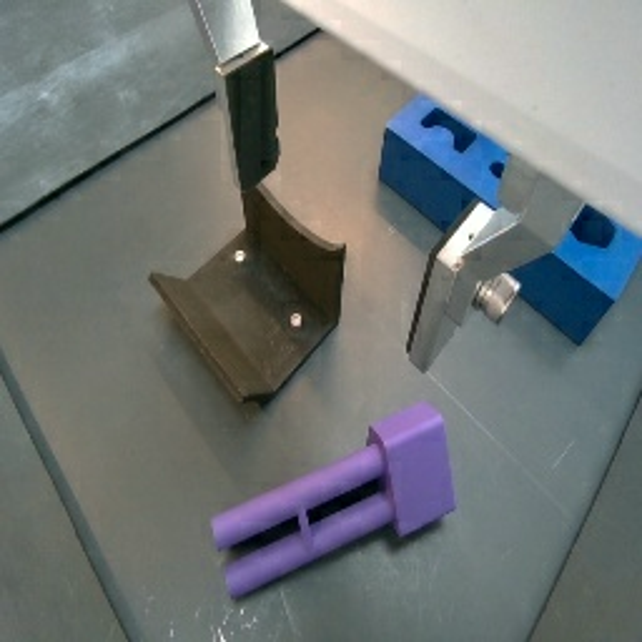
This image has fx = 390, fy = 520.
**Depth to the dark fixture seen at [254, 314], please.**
Depth: 339 mm.

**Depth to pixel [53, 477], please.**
Depth: 284 mm.

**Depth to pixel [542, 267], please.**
Depth: 329 mm.

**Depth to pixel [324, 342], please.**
Depth: 337 mm.

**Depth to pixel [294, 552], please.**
Depth: 242 mm.

